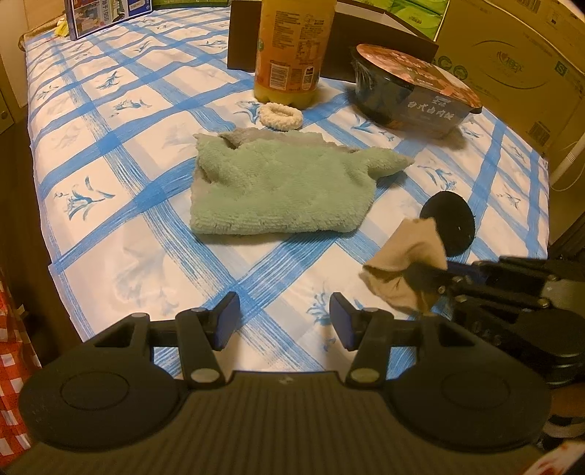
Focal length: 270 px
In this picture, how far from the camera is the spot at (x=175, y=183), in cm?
23.4 cm

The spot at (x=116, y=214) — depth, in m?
0.207 m

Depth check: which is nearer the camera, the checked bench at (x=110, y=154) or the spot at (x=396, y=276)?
the spot at (x=396, y=276)

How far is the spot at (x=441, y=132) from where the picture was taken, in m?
0.337 m

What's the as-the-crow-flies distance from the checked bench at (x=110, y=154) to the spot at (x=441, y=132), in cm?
43.5 cm

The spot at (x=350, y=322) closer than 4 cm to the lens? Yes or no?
no

